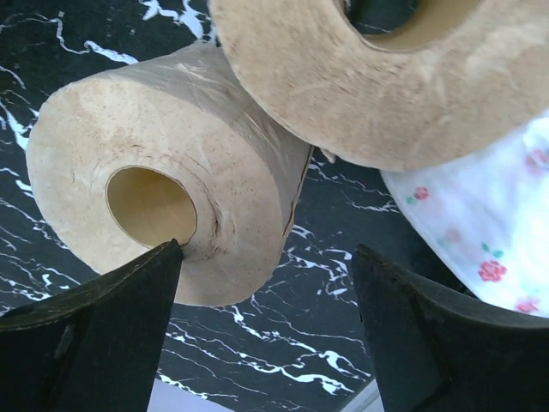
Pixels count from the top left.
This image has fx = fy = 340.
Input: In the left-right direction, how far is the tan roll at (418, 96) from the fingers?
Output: Right 4.6 centimetres
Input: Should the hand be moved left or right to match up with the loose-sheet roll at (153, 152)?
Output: Left
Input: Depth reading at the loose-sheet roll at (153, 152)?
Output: 12.5 centimetres
